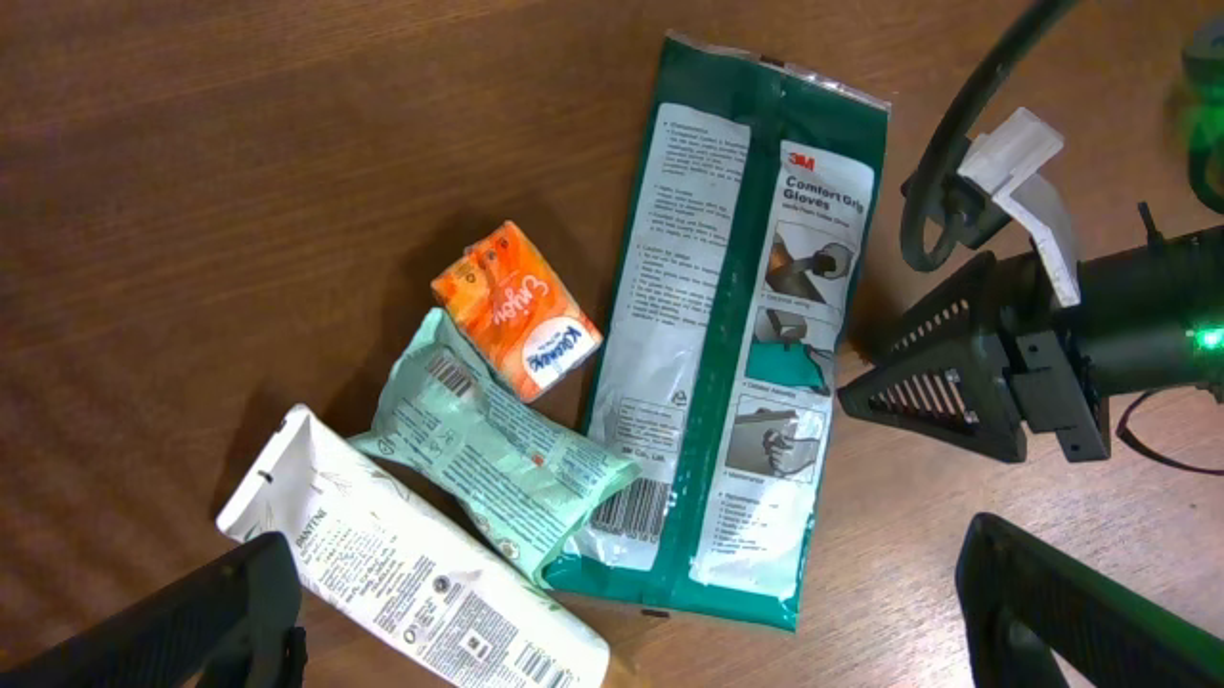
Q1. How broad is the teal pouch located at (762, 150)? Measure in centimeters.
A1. 11.9

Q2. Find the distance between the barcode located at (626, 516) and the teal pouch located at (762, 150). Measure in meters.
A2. 0.208

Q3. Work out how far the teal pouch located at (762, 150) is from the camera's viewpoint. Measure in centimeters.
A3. 33.7

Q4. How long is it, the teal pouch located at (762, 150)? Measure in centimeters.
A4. 30.0

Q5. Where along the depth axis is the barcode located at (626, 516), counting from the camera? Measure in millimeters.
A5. 317

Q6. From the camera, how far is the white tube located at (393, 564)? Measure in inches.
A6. 11.1

